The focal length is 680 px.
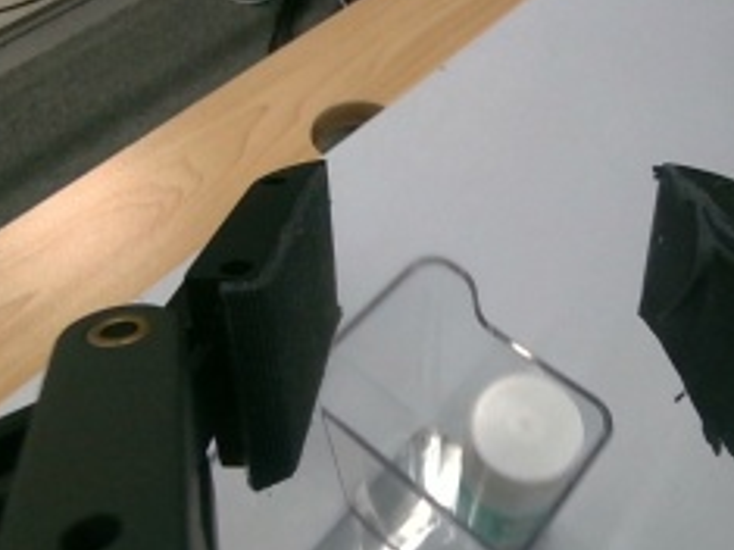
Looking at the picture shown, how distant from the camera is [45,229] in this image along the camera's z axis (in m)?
0.344

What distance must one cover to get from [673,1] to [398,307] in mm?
338

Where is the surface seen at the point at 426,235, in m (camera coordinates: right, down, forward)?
(0.027, -0.017, 0.302)

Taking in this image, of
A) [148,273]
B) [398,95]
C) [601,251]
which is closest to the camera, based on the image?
[601,251]

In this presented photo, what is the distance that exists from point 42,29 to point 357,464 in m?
1.568

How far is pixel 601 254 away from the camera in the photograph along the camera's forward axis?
29.0 centimetres

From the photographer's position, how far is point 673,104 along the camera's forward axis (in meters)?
0.344

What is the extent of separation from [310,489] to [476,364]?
0.093 meters

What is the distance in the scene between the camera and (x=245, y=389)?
0.286 ft

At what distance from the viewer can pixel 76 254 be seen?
0.333m

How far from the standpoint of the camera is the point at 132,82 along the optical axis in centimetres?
137.1

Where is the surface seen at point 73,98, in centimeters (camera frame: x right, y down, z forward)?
(-54.5, -33.2, 134.9)

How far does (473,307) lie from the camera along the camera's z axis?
170 mm

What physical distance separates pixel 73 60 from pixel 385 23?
1.179 metres

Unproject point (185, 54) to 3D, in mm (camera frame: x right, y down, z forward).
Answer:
(-358, -443, 1419)

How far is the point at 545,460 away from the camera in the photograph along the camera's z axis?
0.453 feet

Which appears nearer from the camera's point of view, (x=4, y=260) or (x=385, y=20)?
(x=4, y=260)

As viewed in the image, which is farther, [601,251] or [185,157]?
[185,157]

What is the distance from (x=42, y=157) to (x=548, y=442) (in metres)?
1.290

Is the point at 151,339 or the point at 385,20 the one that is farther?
the point at 385,20

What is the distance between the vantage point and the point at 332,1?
151.9 centimetres

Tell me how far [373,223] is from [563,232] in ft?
0.282

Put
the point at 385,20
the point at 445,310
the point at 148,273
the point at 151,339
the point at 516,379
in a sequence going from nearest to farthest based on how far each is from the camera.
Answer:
the point at 151,339 → the point at 516,379 → the point at 445,310 → the point at 148,273 → the point at 385,20
